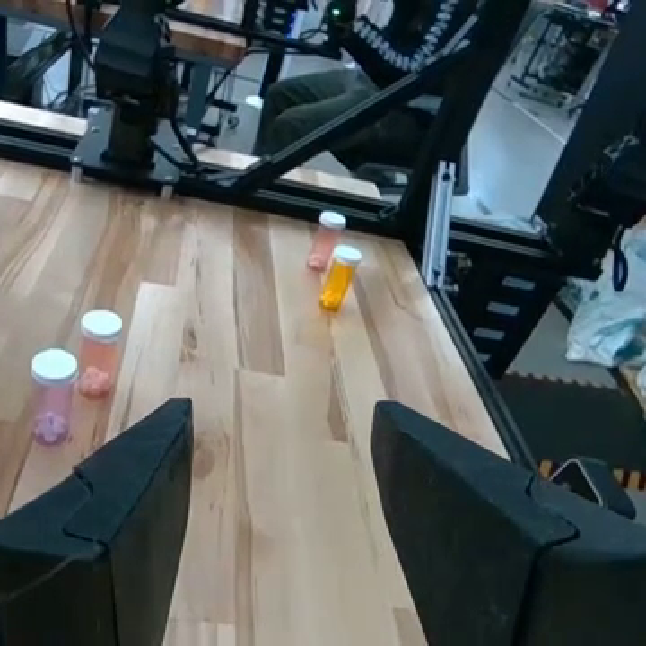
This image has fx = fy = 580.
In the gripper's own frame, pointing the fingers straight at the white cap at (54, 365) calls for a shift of 121mm to the left and 82mm down.
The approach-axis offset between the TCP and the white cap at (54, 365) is 218mm.
